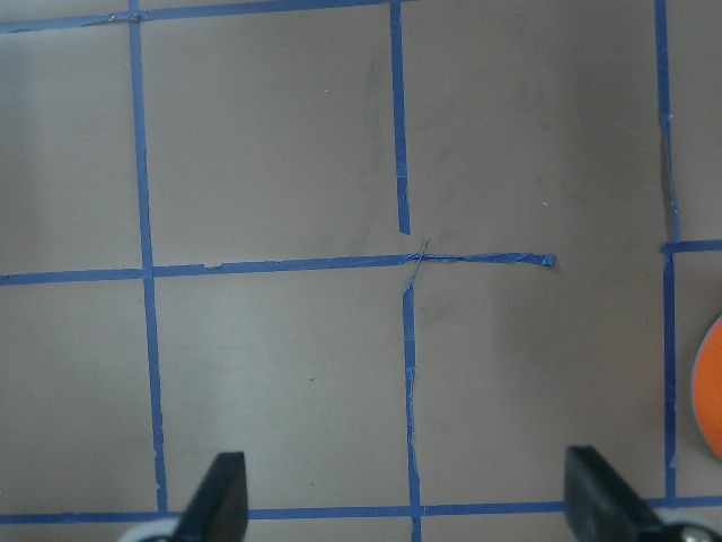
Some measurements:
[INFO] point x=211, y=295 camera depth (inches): 19.5
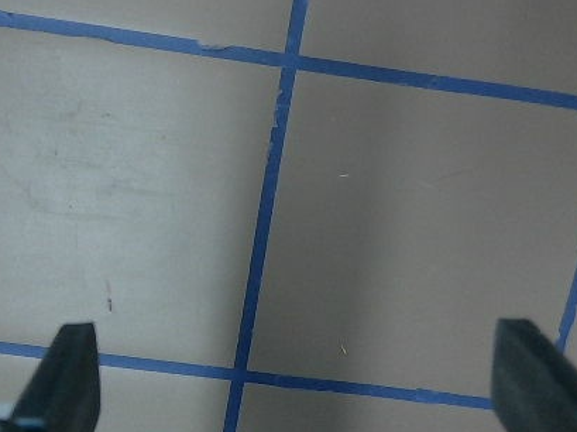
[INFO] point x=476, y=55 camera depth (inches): 17.9
